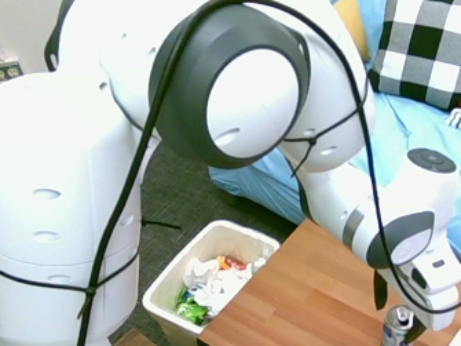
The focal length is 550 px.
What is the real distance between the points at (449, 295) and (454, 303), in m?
0.020
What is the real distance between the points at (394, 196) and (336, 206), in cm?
7.7
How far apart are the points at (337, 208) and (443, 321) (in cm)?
24.7
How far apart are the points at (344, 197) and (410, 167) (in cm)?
9.3
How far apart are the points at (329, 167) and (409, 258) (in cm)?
24.1
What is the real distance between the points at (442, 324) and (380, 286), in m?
0.159
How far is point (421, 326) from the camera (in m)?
0.877
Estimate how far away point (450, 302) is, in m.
0.791
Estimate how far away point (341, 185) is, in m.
0.726
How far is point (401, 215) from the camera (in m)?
0.681
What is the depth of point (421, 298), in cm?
82.0
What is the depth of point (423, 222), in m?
0.694
